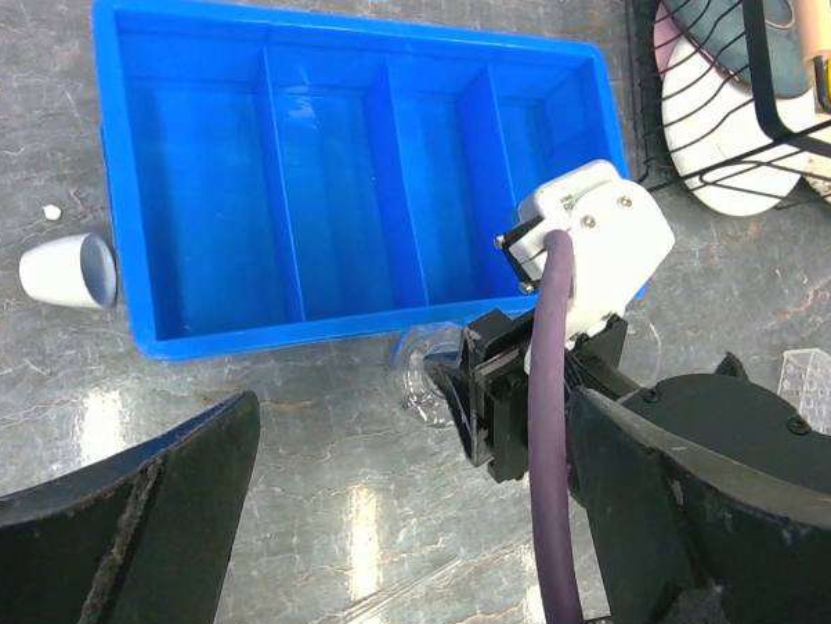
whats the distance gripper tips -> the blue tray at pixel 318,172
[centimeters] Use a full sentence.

From the end effector fingertips to the blue tray at pixel 318,172 it is 29.7 centimeters.

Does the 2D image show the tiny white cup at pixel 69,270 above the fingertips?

Yes.

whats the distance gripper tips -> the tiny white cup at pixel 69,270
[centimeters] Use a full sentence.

From the end effector fingertips to the tiny white cup at pixel 69,270 it is 26.4 centimeters.

